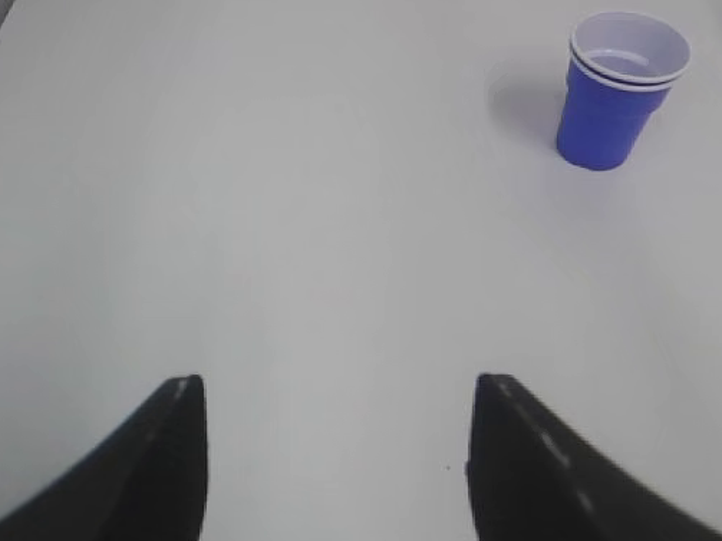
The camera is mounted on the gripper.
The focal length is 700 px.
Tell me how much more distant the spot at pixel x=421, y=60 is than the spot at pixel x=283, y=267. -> About 126 mm.
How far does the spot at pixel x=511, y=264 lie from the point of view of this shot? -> About 453 mm.
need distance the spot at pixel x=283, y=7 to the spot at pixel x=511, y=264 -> About 323 mm.
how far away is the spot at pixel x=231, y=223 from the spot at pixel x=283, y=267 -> About 52 mm.
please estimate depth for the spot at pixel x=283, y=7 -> About 614 mm.
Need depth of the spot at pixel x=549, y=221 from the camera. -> About 474 mm.
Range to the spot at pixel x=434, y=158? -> About 507 mm.
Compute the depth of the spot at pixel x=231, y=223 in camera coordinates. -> About 467 mm.
